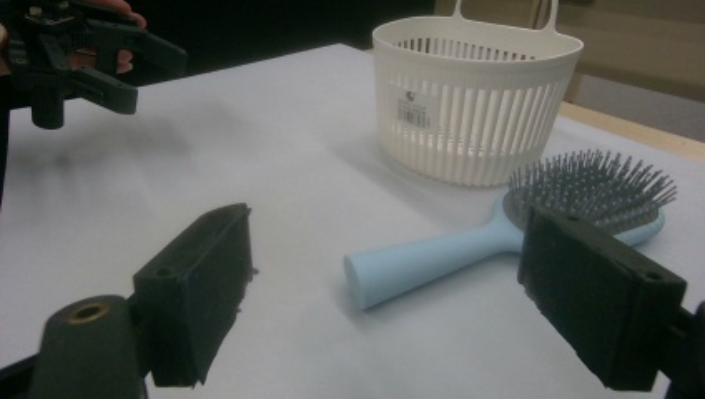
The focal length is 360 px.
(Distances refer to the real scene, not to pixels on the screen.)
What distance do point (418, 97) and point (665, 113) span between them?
86.32 inches

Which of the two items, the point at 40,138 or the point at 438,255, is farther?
the point at 40,138

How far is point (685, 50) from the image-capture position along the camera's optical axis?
1302 millimetres

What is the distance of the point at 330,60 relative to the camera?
0.583 meters

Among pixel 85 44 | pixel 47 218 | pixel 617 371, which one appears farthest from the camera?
pixel 85 44

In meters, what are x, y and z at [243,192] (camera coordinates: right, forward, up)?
(-0.091, 0.303, 0.006)

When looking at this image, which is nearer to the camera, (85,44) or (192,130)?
(85,44)

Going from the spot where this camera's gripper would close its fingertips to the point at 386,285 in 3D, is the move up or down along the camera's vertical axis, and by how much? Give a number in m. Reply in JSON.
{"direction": "down", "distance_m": 0.040}

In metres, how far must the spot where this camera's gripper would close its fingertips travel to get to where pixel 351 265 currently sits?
0.091

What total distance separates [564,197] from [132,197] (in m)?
0.324

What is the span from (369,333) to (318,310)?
0.108 feet

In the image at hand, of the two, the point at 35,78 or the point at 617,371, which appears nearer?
the point at 617,371

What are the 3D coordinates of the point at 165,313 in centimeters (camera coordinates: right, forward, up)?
(-3.2, 6.1, -1.9)

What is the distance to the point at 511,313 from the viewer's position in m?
0.199

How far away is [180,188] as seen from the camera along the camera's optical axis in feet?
1.018

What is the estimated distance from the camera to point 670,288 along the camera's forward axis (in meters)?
0.062

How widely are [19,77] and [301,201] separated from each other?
21.5cm

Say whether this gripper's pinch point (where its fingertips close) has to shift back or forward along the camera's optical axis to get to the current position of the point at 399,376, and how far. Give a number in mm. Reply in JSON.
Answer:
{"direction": "forward", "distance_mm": 61}

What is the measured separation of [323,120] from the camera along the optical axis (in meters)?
0.411

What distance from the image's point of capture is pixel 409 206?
0.278 meters

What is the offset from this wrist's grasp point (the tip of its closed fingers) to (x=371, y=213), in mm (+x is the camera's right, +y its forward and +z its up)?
(6, 162, -4)

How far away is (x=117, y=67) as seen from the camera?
339 millimetres

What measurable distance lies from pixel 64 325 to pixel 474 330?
18.2 cm

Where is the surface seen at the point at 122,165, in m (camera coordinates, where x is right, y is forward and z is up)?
(-0.218, 0.341, 0.032)

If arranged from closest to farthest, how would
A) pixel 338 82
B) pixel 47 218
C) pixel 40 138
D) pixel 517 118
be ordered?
pixel 517 118
pixel 47 218
pixel 40 138
pixel 338 82

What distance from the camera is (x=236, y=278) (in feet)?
0.273

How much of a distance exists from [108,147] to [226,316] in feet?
1.233
